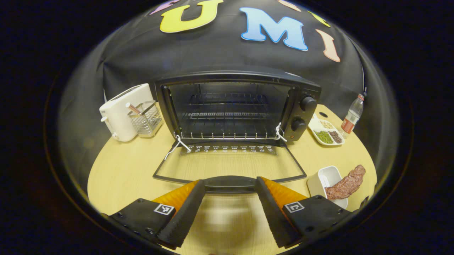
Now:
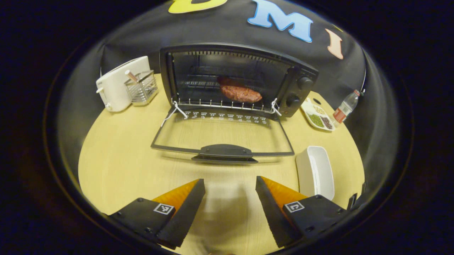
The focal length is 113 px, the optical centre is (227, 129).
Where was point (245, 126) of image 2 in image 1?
[251, 156]
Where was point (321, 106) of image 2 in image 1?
[328, 119]
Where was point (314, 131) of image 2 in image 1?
[323, 149]
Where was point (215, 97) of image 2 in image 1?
[217, 127]
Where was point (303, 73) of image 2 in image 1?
[305, 92]
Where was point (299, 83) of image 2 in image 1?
[302, 104]
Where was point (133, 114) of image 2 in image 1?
[139, 145]
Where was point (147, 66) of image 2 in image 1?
[149, 95]
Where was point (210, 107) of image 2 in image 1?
[213, 140]
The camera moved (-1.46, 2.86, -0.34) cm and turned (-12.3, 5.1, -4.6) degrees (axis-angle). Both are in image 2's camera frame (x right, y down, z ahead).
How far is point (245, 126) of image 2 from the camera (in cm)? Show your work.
In image 1: (251, 156)
Lens distortion: small
With the camera's turn undone = (251, 156) rotated by (12.3, -5.1, 4.6) degrees = (239, 132)
Disparity in x = 239 - 245 = -6 px, too small to triangulate
Estimated depth: about 27.9 cm
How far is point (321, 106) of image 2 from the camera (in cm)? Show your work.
In image 1: (328, 119)
Lens distortion: too large to triangulate
Estimated depth: about 42.1 cm
